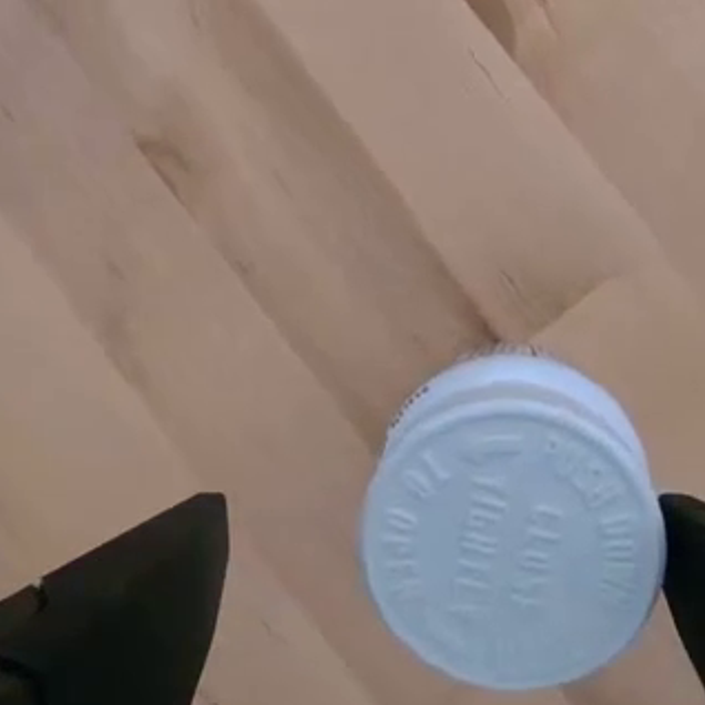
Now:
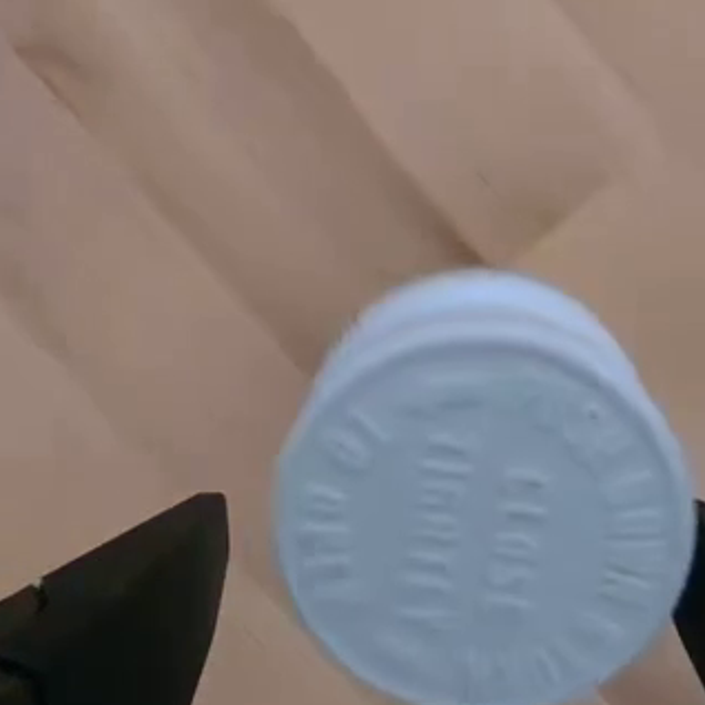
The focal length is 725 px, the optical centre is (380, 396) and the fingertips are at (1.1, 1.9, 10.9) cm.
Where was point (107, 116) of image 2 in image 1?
[206, 202]
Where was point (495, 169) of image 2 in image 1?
[515, 266]
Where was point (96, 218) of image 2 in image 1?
[188, 283]
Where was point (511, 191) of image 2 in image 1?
[529, 283]
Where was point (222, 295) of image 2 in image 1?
[287, 354]
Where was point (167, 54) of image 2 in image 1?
[259, 157]
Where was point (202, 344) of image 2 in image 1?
[266, 392]
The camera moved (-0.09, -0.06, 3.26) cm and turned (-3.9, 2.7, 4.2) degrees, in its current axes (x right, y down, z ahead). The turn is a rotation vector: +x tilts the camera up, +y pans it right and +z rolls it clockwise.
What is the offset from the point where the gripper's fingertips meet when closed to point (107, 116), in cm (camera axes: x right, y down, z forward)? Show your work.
Same point in image 1: (206, 202)
Lens distortion: small
Corrected for the turn = (206, 202) rotated by (3.9, -2.7, -4.2) degrees = (149, 160)
Shift in y = 160 - 116 = 44 px
Pixels from centre = 160 - 396 = -236 px
Depth = (focal length * move down - pixels from centre * move ahead) / shift = (725 * (-0.06) - (-236) * 3.26) / 44 = (-43.5 - (-769.36)) / 44 = 725.86 / 44 = 16.5 cm
Right of the camera = (x - centre x) * depth / focal length = (107 - 380) * 16.5 / 725 = -6.2 cm
Down from the camera = (y - centre y) * depth / focal length = (116 - 396) * 16.5 / 725 = -6.4 cm
From the fingertips = (right, down, depth) - fingertips = (-6.2, -6.4, 16.5) - (1.1, 1.9, 10.9) = (-7.3, -8.3, 5.6) cm
Between the fingers? no
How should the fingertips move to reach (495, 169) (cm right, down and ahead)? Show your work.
Same point in image 1: (515, 266)
Lens distortion: small
Corrected for the turn = (515, 266) rotated by (3.9, -2.7, -4.2) degrees = (470, 207)
Shift in y = 207 - 169 = 38 px
Pixels from centre = 207 - 396 = -189 px
Depth = (focal length * move down - pixels from centre * move ahead) / shift = (725 * (-0.06) - (-189) * 3.26) / 38 = (-43.5 - (-616.14)) / 38 = 572.64 / 38 = 15.1 cm
Right of the camera = (x - centre x) * depth / focal length = (495 - 380) * 15.1 / 725 = 2.4 cm
Down from the camera = (y - centre y) * depth / focal length = (169 - 396) * 15.1 / 725 = -4.7 cm
From the fingertips = (right, down, depth) - fingertips = (2.4, -4.7, 15.1) - (1.1, 1.9, 10.9) = (1.3, -6.6, 4.2) cm
Between the fingers? no
